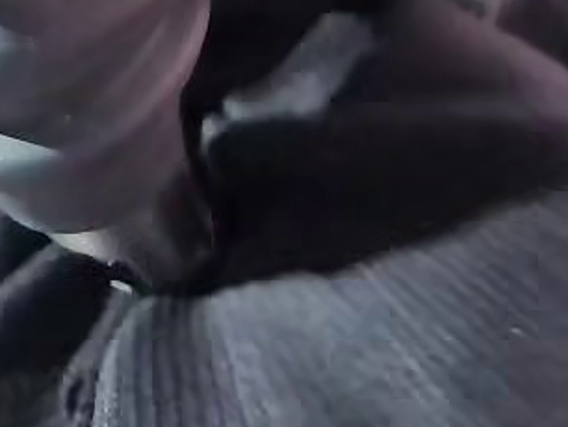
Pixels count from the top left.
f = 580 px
### what is distance of the spot at (101, 60) to the camera
Measure in cm. Answer in JSON.
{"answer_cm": 5.6}

### In this picture, how far from the camera is the spot at (71, 51)? Measure in cm. Answer in JSON.
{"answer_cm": 5.4}

### If I'm looking through this camera, how far away is the spot at (129, 420)? Measure in cm. Answer in JSON.
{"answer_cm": 6.4}

### How far away from the viewer does the spot at (49, 164) sit? Measure in cm. Answer in JSON.
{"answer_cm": 5.9}

### camera to the spot at (171, 114) distance pls
Measure in cm. Answer in JSON.
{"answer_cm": 6.3}

### What's the distance to the spot at (559, 336) from the camera position? Measure in cm. Answer in JSON.
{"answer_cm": 6.8}

